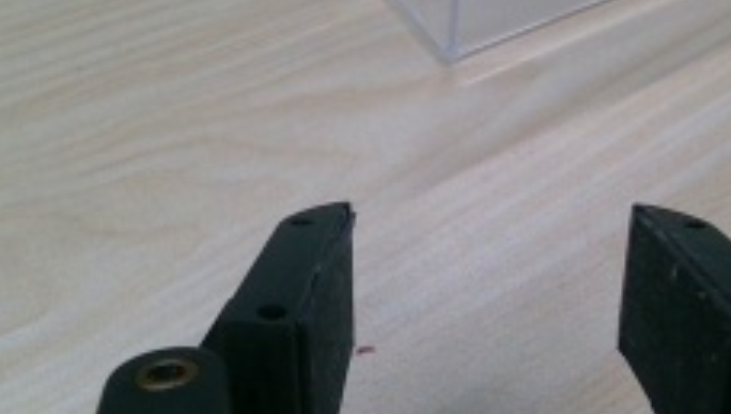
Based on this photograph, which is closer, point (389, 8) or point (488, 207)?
point (488, 207)

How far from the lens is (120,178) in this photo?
0.166 metres

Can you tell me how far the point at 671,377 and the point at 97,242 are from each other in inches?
4.74

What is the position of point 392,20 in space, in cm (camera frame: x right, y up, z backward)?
(0.8, 5.1, -19.6)

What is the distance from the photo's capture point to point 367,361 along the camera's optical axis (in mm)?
137

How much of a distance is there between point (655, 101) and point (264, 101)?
0.100m

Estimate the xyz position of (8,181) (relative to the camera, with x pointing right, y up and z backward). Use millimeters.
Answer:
(-79, 5, -167)

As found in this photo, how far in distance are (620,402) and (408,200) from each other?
0.064 metres

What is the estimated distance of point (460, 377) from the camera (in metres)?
0.134

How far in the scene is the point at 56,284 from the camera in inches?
5.91

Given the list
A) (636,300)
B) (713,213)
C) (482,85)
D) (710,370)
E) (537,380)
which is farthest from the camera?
(482,85)

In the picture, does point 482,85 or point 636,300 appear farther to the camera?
point 482,85

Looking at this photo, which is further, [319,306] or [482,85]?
[482,85]

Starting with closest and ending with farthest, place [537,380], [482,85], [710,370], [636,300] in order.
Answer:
[710,370], [636,300], [537,380], [482,85]

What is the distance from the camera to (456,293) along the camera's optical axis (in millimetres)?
145

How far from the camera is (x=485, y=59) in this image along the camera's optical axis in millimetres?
187

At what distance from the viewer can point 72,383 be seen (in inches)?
5.39

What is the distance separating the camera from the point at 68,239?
15.7 cm

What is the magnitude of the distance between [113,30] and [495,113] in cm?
10.3

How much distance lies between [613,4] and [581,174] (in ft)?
0.215

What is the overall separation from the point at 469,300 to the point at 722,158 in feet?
0.251

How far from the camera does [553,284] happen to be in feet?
0.476

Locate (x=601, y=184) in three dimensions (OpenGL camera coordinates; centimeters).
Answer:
(5.6, 0.5, -16.1)
